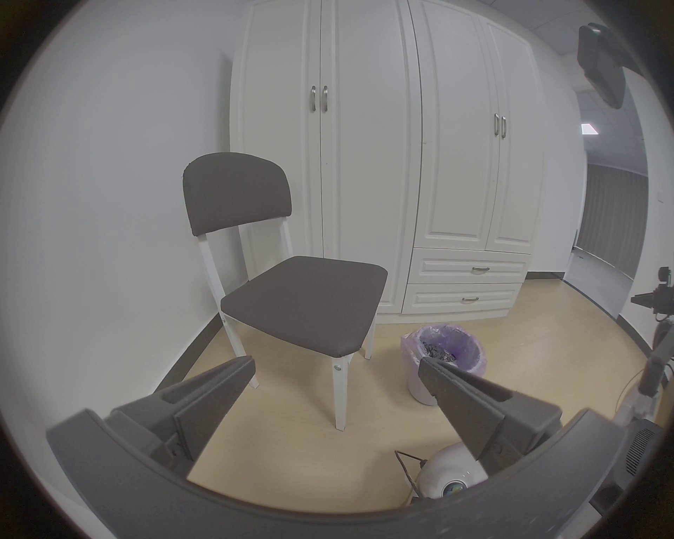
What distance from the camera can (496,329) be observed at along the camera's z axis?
0.834 meters

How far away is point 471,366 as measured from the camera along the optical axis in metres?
0.444

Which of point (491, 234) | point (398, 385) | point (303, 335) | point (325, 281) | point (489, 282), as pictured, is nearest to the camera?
point (303, 335)

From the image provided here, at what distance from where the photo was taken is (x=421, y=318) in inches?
36.98

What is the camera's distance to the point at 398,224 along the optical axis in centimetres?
73.2

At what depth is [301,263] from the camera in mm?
628

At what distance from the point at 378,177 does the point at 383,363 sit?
77.5 centimetres

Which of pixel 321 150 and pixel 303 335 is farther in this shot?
pixel 321 150

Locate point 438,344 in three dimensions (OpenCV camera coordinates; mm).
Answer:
(372, 268, 580)

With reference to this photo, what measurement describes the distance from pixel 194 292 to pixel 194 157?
2.113 ft

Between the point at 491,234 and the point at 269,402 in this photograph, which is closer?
the point at 269,402

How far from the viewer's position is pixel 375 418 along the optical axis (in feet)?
1.673

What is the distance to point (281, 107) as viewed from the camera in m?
0.554

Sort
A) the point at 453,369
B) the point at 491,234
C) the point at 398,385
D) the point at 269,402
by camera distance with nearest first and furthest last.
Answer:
the point at 453,369 < the point at 269,402 < the point at 398,385 < the point at 491,234

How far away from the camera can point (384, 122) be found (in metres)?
0.567

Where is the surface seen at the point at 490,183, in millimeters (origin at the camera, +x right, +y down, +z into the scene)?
(692, -390, 617)

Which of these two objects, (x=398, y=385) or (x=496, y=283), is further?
(x=496, y=283)

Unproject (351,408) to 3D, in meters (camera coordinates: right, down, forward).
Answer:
(0.052, 0.490, 0.549)

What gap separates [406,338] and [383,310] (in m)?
0.357

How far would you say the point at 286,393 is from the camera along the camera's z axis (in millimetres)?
599

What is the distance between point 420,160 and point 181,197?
1.015 metres

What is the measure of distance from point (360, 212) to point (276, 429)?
86.2cm

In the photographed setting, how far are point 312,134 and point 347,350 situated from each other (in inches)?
28.93
